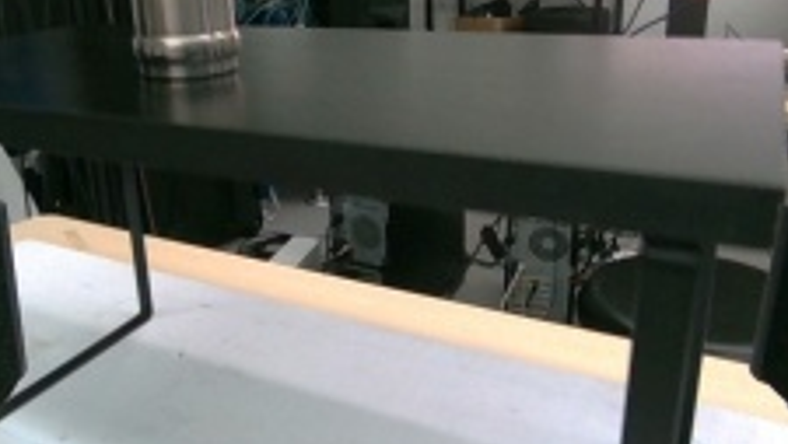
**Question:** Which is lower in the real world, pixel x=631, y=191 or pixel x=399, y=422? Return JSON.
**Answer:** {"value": "pixel x=399, y=422"}

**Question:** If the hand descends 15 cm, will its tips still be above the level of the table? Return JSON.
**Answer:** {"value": true}

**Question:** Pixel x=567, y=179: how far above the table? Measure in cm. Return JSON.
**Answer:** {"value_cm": 20.8}

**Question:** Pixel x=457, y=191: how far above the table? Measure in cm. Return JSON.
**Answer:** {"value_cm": 20.2}

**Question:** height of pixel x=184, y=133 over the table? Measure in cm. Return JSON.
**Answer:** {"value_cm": 20.9}

